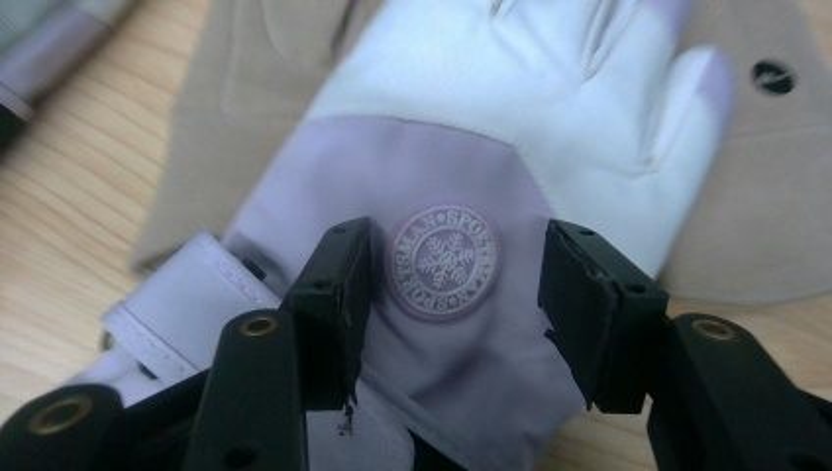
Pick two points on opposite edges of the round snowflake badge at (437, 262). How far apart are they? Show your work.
Actual size: about 2.6 cm
Edge pixels: (391, 262), (495, 262)
Size in the image = 495 - 391 = 104 px
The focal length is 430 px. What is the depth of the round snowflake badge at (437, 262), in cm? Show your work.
Depth = focal length * actual size / size in the image = 430 * 2.6 / 104 = 10.8 cm
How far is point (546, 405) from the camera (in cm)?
10.0
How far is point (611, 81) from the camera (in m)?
0.108
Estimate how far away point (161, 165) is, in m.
0.148
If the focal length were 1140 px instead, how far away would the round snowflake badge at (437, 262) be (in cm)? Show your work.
Depth = focal length * actual size / size in the image = 1140 * 2.6 / 104 = 28.5 cm
